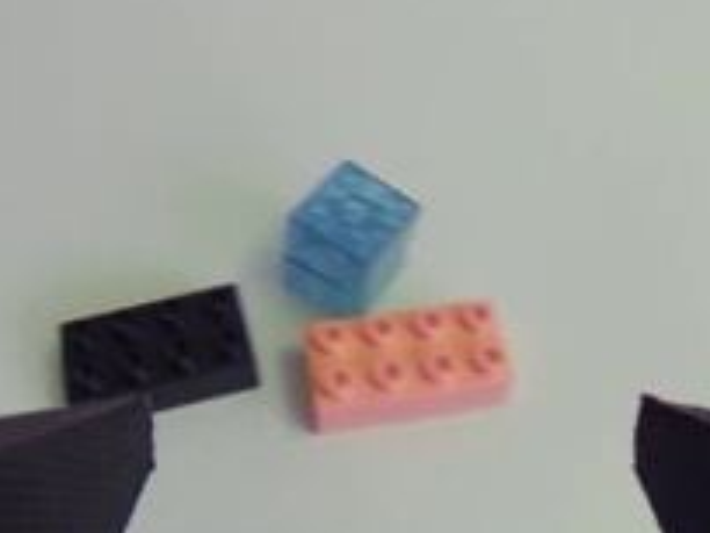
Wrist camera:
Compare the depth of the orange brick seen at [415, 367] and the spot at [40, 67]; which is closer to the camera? orange brick seen at [415, 367]
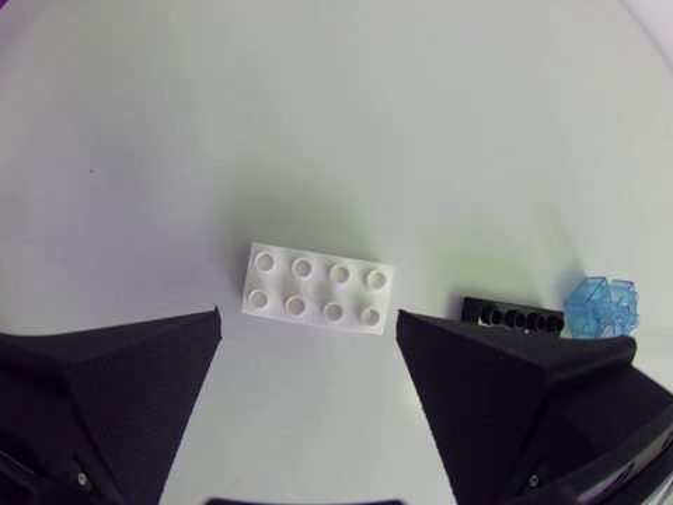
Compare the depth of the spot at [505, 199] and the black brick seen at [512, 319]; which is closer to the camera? black brick seen at [512, 319]
